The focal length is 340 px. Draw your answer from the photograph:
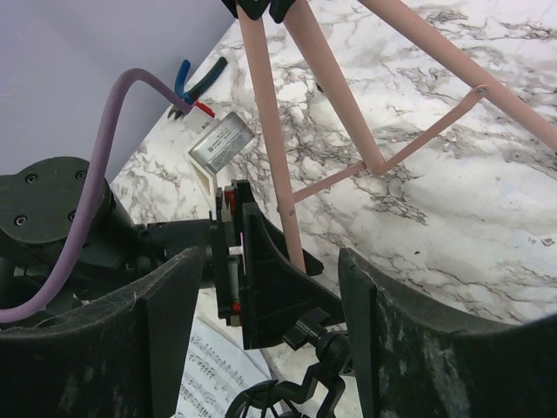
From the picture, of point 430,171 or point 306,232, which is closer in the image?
point 430,171

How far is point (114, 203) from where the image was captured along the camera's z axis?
204 millimetres

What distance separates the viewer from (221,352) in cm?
41.7

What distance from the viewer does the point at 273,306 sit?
23.5 cm

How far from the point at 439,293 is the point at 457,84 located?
0.806 feet

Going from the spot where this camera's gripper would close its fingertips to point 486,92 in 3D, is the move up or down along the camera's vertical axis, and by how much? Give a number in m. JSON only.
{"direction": "up", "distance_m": 0.103}

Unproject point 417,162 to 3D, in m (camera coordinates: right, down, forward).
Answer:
(0.155, -0.056, 0.387)

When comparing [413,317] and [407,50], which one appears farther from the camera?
[407,50]

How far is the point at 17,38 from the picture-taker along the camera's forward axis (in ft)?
1.72

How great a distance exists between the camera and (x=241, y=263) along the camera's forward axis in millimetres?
248

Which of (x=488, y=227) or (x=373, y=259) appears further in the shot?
(x=373, y=259)

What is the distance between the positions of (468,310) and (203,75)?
604mm

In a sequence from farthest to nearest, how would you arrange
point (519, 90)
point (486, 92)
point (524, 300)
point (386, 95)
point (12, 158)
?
1. point (12, 158)
2. point (386, 95)
3. point (519, 90)
4. point (524, 300)
5. point (486, 92)

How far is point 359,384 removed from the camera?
4.31 inches

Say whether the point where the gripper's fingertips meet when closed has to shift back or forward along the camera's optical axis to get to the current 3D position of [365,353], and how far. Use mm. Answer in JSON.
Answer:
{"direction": "back", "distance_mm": 48}

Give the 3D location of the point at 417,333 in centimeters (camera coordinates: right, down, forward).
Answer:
(2.5, 2.2, 6.2)

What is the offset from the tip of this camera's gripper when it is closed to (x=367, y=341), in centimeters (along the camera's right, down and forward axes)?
(3.1, 1.8, -5.2)

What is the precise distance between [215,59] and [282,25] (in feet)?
0.49

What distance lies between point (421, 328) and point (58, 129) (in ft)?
2.38

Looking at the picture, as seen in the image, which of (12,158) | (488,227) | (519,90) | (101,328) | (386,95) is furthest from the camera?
(12,158)

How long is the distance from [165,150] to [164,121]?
0.246ft

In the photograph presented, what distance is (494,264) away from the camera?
0.31 m

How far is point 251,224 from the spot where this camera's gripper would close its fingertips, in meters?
0.07

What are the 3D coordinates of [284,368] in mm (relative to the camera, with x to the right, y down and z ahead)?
(3, 173, 373)

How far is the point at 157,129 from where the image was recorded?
677mm

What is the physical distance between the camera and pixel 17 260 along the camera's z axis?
0.21 metres

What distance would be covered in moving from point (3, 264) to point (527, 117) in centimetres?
38.3
